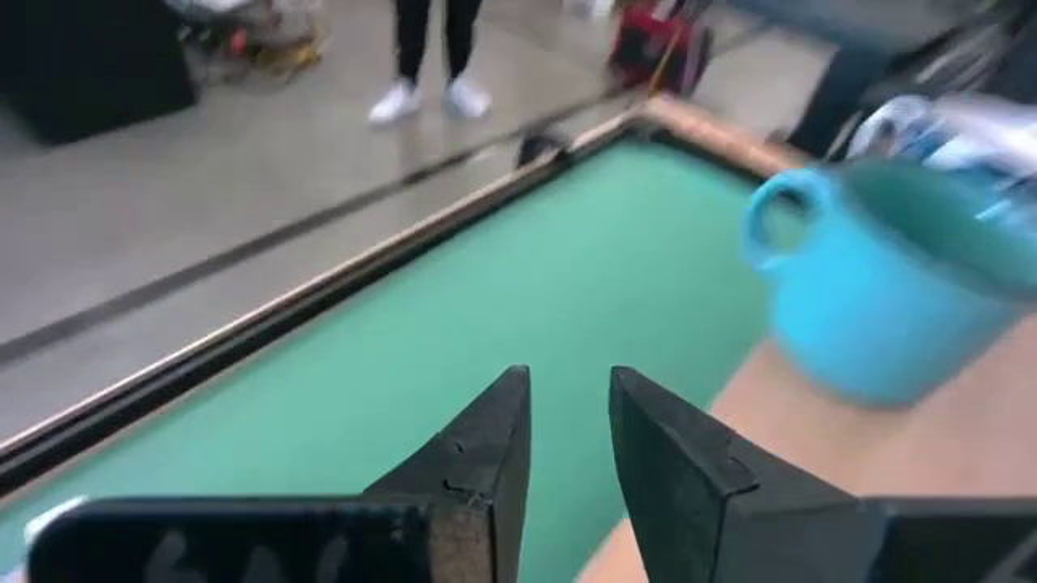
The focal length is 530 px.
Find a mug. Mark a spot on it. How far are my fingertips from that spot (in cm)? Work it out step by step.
Where the fingertips would meet: at (571, 388), depth ≈ 11.0 cm
Mug: at (904, 277), depth ≈ 22.4 cm
Forward = object depth - fingertip depth = 22.4 - 11.0 = 11.4 cm
Right of the fingertips ≈ 15.5 cm
Down from the fingertips ≈ -2.7 cm
Straight-line distance = sqrt(forward^2 + right^2 + down^2) = sqrt(11.4^2 + 15.5^2 + (-2.7)^2) = 19.4 cm
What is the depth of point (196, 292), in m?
1.489
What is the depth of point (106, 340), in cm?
134.6
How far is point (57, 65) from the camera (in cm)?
176.4
